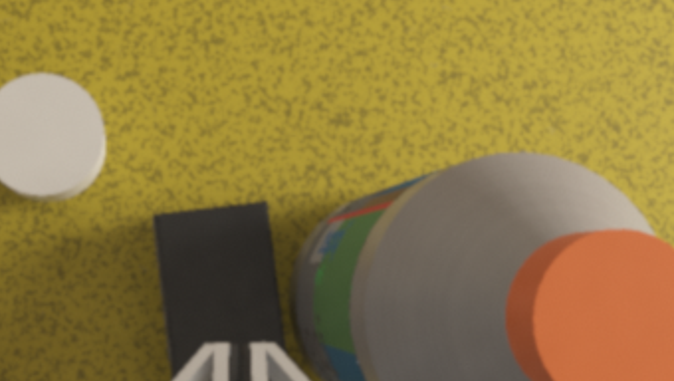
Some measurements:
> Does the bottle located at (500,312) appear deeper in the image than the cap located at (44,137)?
No.
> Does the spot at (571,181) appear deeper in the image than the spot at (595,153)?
No.
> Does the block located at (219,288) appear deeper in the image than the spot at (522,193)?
Yes.
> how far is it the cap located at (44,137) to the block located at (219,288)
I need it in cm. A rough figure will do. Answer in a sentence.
Going straight from the cap located at (44,137) to the block located at (219,288) covers 6 centimetres.
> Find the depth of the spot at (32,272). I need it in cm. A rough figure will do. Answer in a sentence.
The distance between the camera and the spot at (32,272) comes out to 30 centimetres.
